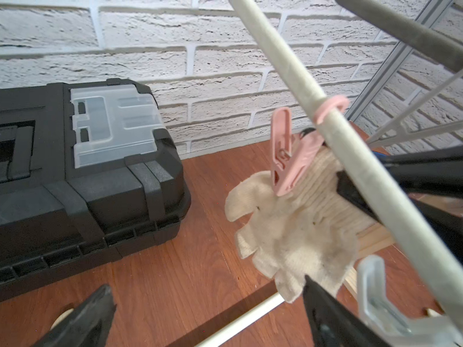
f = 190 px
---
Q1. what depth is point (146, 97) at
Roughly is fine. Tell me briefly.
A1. 25 centimeters from the camera.

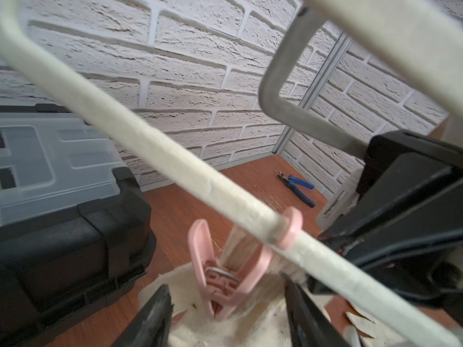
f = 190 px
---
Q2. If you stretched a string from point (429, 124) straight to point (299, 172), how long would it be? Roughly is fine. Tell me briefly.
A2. Close to 40 centimeters.

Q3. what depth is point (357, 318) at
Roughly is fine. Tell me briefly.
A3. The camera is 39 centimeters from point (357, 318).

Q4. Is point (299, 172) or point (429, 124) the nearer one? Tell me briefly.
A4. Point (429, 124) sits closer.

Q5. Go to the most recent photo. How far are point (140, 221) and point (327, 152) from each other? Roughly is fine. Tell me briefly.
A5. I get 70 centimeters.

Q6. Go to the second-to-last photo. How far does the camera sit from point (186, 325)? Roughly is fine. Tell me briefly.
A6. It's about 27 centimeters away.

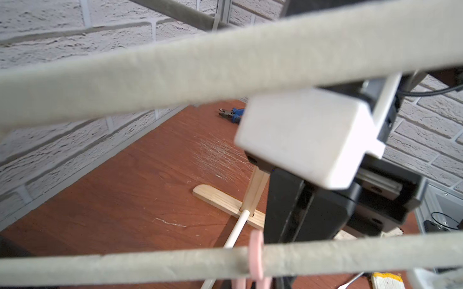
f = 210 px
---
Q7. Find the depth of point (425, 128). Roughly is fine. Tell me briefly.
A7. About 59 centimeters from the camera.

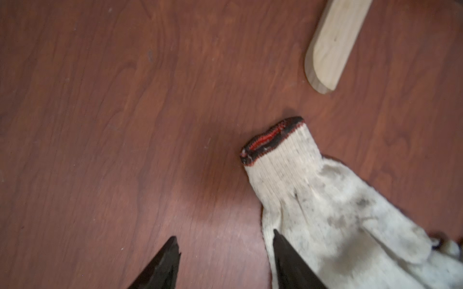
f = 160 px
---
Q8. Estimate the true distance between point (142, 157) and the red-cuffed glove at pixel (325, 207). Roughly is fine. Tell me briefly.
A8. I get 16 centimeters.

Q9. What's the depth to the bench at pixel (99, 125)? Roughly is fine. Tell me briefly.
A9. Somewhere near 14 centimeters.

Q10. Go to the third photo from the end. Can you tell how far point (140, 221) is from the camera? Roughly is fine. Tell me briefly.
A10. Somewhere near 19 centimeters.

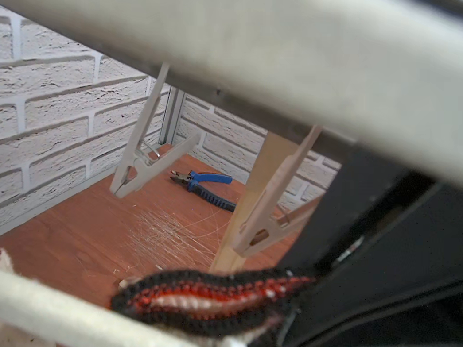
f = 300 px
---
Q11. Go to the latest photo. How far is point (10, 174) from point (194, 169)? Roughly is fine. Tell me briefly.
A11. That's roughly 40 centimeters.

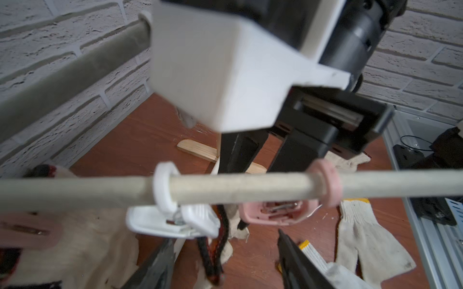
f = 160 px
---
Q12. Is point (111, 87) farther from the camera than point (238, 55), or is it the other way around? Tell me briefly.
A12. point (111, 87)

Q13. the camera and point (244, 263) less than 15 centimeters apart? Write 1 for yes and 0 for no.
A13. 0

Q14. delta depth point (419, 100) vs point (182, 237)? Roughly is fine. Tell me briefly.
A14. 46 centimeters.

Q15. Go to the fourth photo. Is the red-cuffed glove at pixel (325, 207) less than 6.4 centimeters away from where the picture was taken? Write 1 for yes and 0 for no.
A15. 0

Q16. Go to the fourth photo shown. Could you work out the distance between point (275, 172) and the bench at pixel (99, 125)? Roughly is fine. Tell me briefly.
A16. My estimate is 16 centimeters.

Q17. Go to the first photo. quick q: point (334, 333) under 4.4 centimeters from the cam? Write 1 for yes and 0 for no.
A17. 0

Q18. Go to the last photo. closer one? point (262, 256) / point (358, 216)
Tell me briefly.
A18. I'd say point (262, 256).

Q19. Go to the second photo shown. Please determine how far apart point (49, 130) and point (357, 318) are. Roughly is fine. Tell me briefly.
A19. Straight line: 58 centimeters.

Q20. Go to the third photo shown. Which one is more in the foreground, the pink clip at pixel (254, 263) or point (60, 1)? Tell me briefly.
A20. Going with the pink clip at pixel (254, 263).

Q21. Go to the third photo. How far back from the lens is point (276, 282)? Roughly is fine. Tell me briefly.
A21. The depth is 8 centimeters.

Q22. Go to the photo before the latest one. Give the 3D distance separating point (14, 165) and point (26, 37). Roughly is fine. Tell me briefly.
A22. It comes to 16 centimeters.

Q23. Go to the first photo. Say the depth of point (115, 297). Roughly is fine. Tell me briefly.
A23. Its depth is about 8 centimeters.

